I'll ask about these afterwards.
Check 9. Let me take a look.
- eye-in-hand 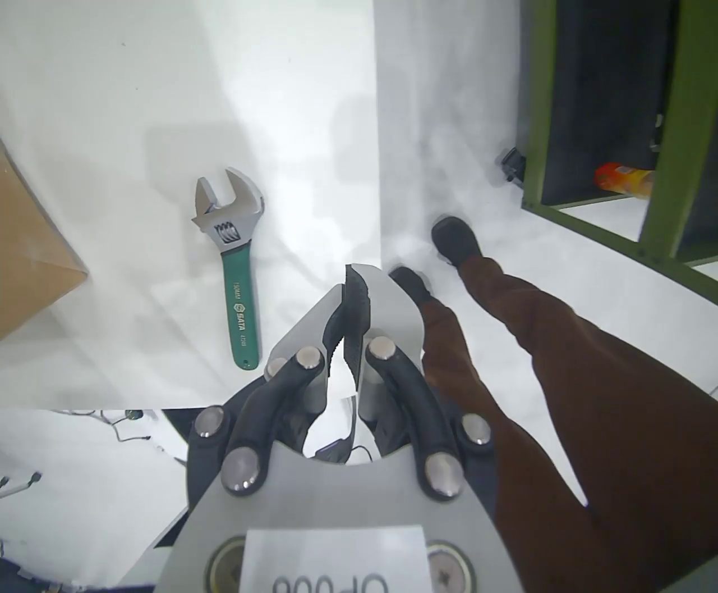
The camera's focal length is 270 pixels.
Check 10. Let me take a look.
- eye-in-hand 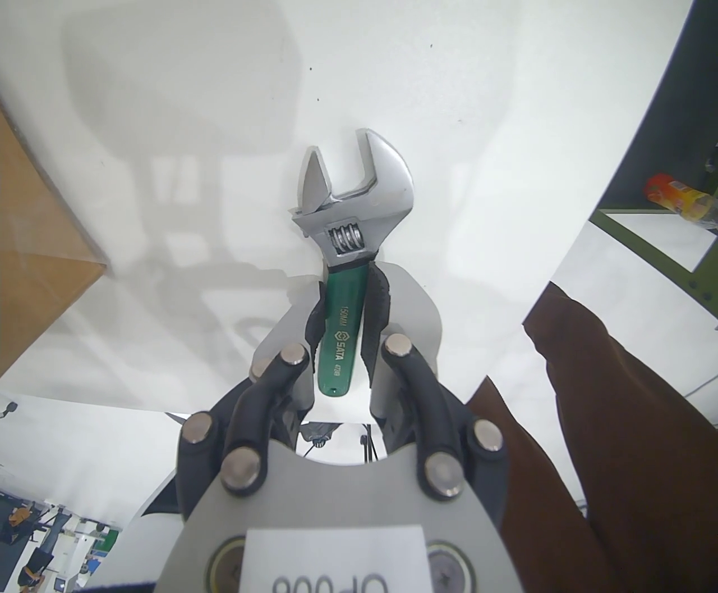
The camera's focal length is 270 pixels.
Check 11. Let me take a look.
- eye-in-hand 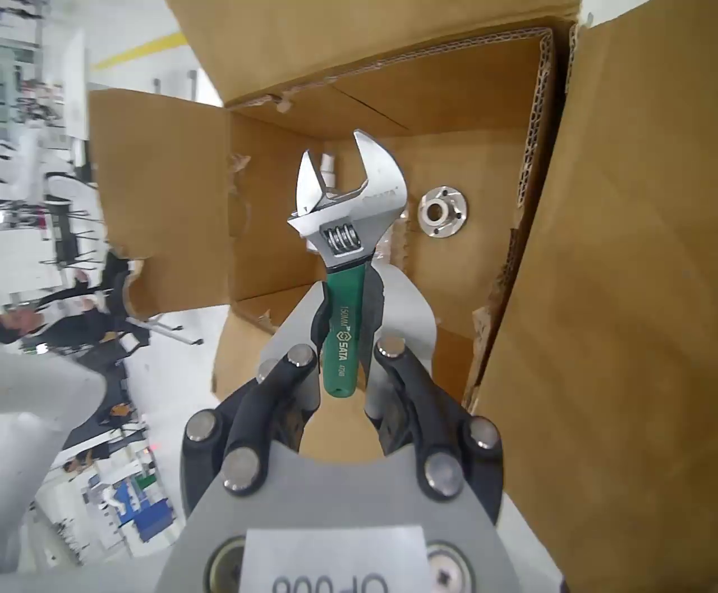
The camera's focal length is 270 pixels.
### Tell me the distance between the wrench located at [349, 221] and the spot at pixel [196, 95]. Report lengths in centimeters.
229.6 centimetres.

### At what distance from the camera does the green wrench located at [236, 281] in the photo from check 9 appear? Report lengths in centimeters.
17.8 centimetres.

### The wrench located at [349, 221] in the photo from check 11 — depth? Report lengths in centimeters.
11.1 centimetres.

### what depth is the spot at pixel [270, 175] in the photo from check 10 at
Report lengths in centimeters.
9.4 centimetres.

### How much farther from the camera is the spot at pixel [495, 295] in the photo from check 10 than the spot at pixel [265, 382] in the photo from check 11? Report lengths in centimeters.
5.0 centimetres.

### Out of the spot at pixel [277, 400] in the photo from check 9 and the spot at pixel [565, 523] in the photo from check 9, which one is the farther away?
The spot at pixel [565, 523] in the photo from check 9.

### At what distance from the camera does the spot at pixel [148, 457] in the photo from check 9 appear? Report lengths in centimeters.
138.8 centimetres.

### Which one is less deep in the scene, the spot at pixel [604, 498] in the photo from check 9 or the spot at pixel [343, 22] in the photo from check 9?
The spot at pixel [343, 22] in the photo from check 9.

